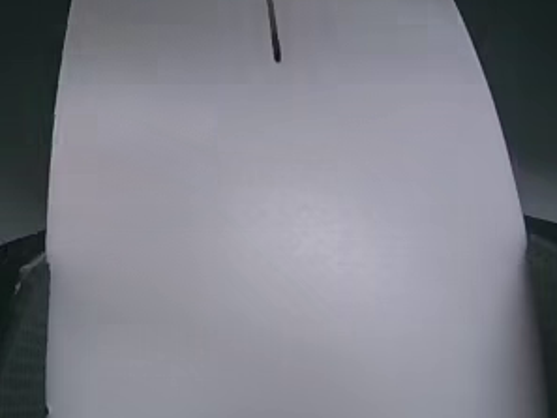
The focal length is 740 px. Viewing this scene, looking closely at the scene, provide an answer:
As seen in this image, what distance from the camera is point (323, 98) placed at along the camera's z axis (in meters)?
0.094

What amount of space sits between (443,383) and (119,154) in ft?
0.145

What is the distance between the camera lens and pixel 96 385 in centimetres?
7.8

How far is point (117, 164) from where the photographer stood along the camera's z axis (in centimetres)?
8.6

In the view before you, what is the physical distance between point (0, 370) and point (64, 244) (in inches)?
0.77

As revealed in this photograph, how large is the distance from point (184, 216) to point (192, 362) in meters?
0.016

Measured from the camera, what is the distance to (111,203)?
8.4 centimetres

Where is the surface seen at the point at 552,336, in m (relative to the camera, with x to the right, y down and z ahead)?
(0.029, 0.014, 0.083)

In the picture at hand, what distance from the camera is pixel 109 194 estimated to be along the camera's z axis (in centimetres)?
8.5

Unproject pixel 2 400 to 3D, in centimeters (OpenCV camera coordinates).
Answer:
(-2.5, 1.7, 6.5)

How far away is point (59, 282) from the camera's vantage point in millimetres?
81

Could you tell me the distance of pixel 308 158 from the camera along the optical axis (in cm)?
8.9

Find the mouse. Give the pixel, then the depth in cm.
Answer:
(284,233), 8.4 cm

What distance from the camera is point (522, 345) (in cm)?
8.4

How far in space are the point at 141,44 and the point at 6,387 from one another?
0.049 metres
